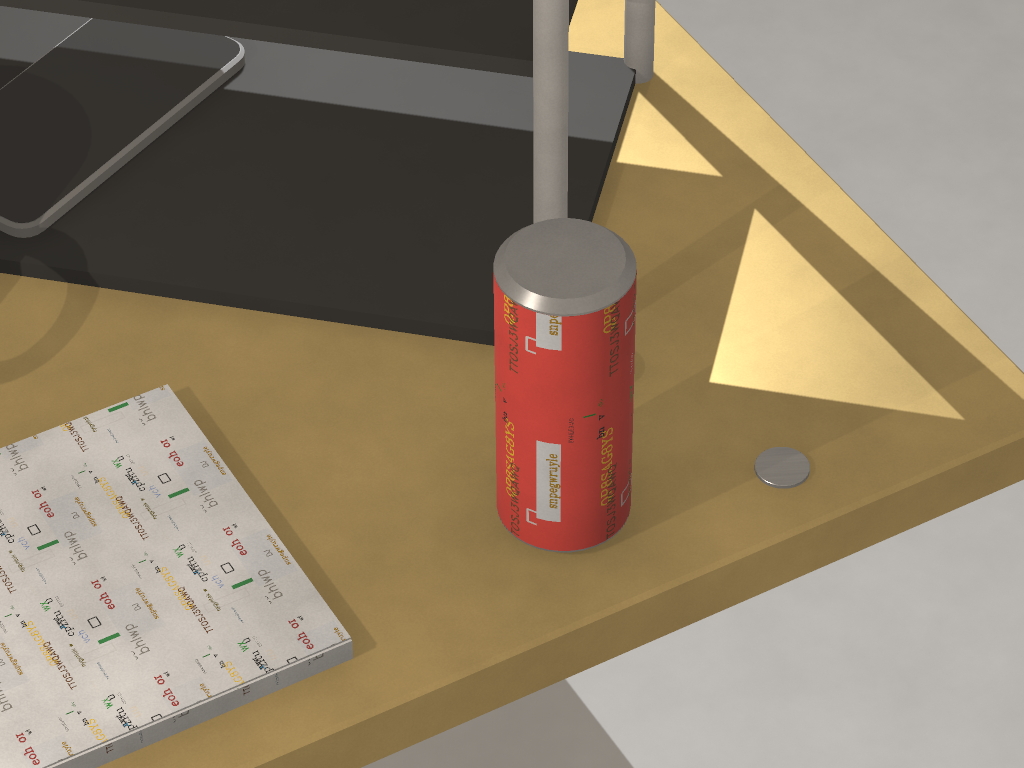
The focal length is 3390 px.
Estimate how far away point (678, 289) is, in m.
1.44
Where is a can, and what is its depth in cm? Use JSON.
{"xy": [564, 383], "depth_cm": 125.8}
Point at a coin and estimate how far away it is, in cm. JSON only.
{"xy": [782, 467], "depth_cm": 135.7}
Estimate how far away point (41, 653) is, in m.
1.28
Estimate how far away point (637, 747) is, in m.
2.16
